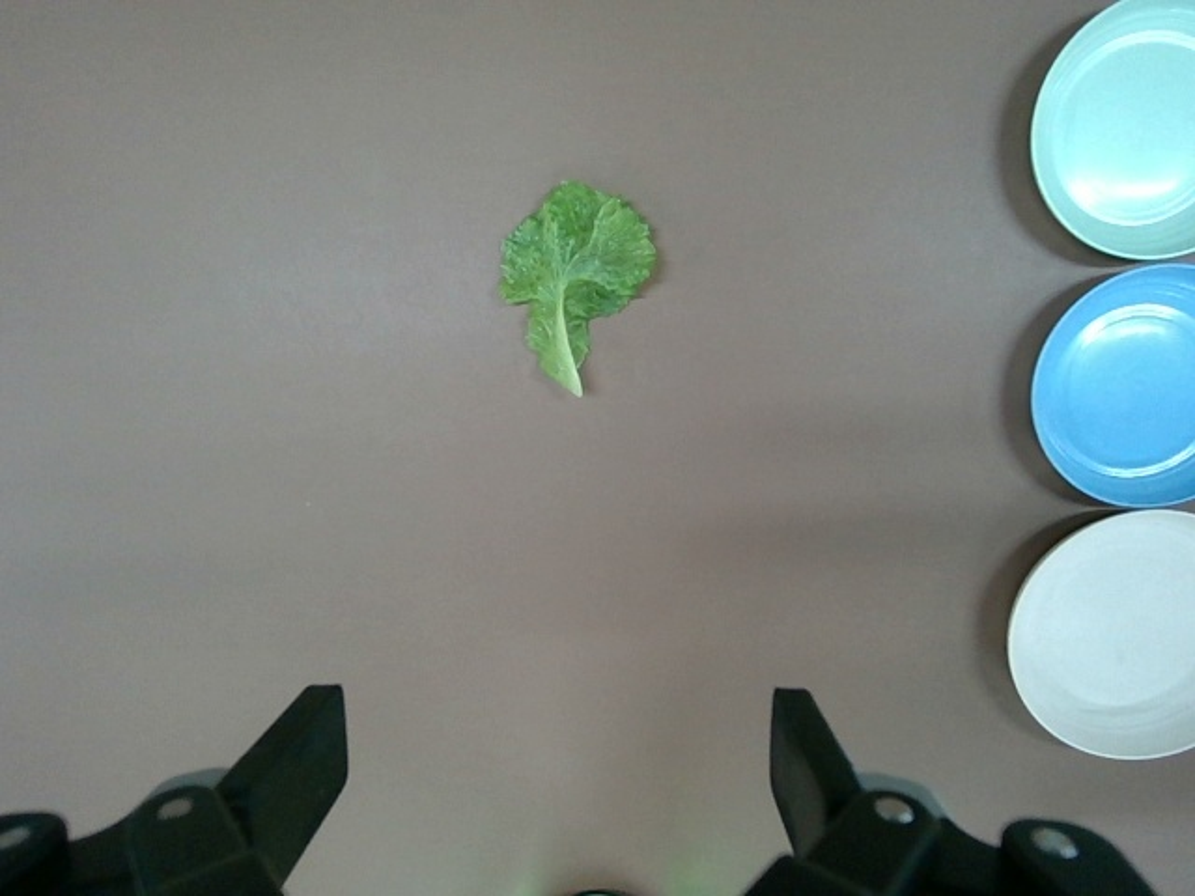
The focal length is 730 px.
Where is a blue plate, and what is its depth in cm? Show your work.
Pixel: (1113, 378)
Edges: (1112, 277), (1112, 503)
Size in the image = 503 − 277 = 226 px
Real size ≈ 18.7 cm
Depth = focal length × real size ÷ size in the image = 730 × 18.7 ÷ 226 = 60.4 cm
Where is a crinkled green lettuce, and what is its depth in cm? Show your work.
Pixel: (579, 260)
Edges: (528, 342), (613, 196)
Size in the image = √((613 − 528)² + (342 − 196)²) = 169 px
Real size ≈ 13.7 cm
Depth = focal length × real size ÷ size in the image = 730 × 13.7 ÷ 169 = 59.2 cm
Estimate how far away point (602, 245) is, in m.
0.585
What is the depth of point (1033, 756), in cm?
66.1
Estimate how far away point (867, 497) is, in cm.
63.1
